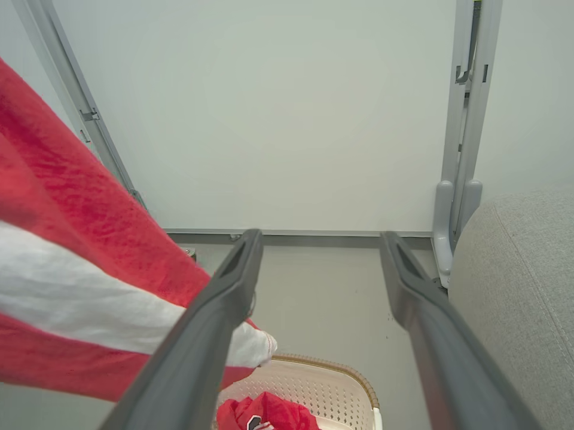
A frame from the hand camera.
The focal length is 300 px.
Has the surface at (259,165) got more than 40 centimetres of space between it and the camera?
Yes
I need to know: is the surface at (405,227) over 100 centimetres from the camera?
No
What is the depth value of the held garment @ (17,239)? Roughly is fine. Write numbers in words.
Thirteen centimetres
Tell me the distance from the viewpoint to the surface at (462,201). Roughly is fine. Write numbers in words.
Seventy-one centimetres
